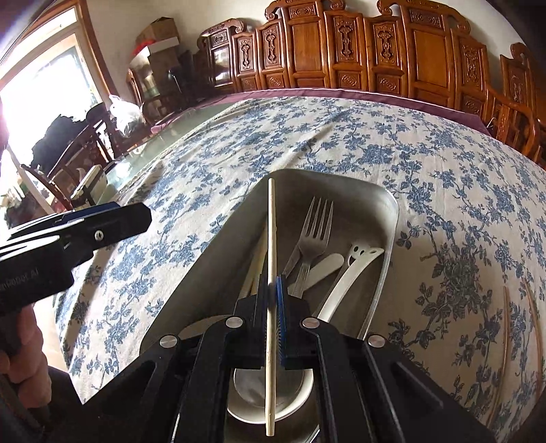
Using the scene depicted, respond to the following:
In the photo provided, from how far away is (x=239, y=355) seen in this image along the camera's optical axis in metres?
0.066

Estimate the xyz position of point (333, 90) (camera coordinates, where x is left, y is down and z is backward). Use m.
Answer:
(-0.318, -0.722, -0.881)

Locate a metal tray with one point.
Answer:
(382, 272)

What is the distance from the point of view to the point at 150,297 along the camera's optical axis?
0.196 meters

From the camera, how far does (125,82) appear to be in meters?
1.203

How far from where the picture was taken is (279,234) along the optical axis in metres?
0.206

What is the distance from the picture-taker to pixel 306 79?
1.001 metres

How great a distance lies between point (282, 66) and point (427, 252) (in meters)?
1.354

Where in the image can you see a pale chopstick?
[271,222]

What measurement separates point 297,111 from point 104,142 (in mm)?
1537

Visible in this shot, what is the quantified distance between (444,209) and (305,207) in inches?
6.63

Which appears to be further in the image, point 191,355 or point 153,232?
point 153,232

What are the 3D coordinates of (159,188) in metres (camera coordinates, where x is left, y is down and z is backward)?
(0.209, -0.076, -0.345)

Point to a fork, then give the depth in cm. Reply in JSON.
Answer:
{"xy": [314, 232], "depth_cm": 19.4}

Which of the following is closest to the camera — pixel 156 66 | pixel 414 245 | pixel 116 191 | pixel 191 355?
pixel 191 355

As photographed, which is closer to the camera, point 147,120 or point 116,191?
point 116,191

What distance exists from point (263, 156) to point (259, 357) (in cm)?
30.5

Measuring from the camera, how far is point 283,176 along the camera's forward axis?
194 mm

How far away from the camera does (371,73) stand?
2.540 ft

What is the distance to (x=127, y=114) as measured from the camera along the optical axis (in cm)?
126.1
